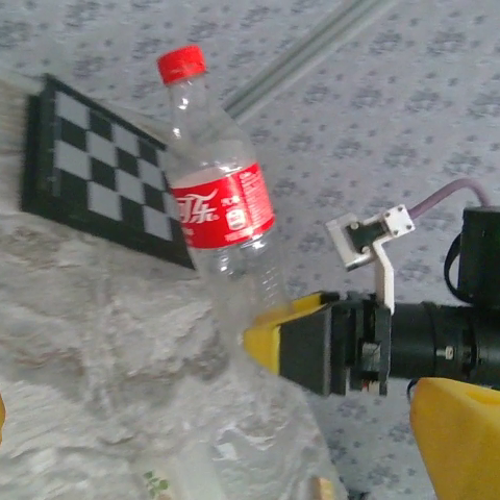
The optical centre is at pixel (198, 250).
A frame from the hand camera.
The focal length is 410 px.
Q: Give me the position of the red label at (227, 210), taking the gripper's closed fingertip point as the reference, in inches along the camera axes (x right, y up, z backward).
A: [0.7, 2.4, -7.0]
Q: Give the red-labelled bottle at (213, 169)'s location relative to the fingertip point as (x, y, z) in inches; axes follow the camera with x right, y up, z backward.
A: [0.3, 3.5, -6.8]
